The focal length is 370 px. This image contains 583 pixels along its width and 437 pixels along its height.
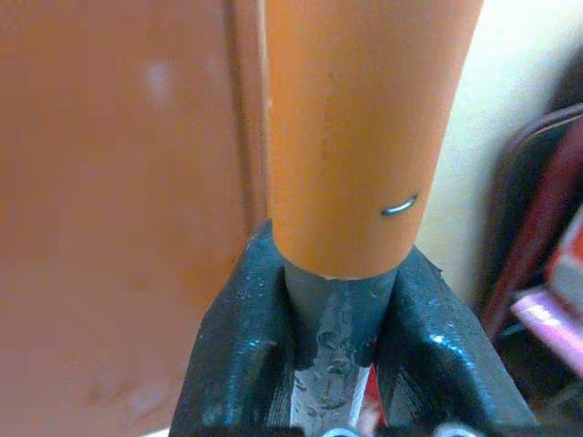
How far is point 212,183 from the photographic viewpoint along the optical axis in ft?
1.721

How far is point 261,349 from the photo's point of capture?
0.193 ft

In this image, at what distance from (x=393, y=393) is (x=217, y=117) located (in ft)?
1.463

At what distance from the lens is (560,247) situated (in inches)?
23.79

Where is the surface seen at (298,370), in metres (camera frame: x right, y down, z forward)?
(0.001, 0.033, 0.080)

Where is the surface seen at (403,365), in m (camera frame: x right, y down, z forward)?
(0.019, 0.026, 0.065)

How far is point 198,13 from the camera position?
1.284 feet

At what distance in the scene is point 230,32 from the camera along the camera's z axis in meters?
0.411

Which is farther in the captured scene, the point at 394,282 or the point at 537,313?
the point at 537,313

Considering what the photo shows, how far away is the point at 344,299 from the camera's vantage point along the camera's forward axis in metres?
0.063

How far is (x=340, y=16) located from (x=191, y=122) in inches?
17.68

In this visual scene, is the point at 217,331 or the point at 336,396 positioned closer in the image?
the point at 217,331

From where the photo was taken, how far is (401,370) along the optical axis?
0.066 meters

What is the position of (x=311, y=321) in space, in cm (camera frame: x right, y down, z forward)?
(0.3, 1.9, 6.8)

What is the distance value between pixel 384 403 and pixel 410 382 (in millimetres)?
17

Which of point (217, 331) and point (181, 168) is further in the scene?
point (181, 168)

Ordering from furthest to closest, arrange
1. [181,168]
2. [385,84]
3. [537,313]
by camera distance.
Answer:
[537,313] > [181,168] > [385,84]

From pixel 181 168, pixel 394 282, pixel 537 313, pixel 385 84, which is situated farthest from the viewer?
pixel 537 313

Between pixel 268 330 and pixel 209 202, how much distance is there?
19.56 inches

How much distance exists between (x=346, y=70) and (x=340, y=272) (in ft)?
0.099

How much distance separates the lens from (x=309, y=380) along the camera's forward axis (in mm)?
81

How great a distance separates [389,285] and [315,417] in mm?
46

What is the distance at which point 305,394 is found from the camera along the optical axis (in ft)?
0.284
